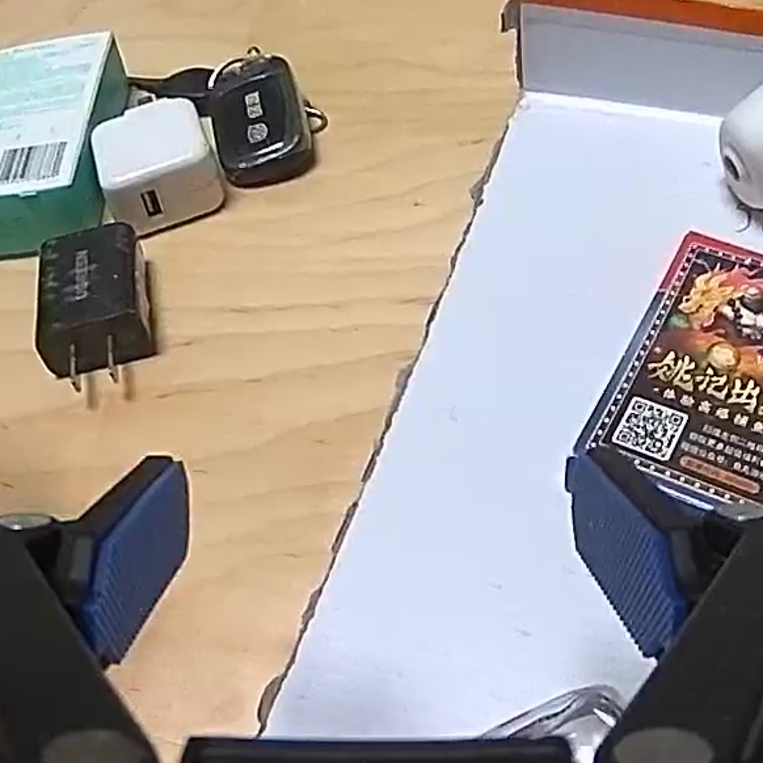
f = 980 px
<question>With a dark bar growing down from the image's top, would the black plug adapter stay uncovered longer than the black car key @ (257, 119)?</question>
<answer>yes</answer>
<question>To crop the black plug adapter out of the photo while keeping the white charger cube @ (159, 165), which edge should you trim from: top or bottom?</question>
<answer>bottom</answer>
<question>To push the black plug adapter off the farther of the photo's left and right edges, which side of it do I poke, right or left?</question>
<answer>left</answer>
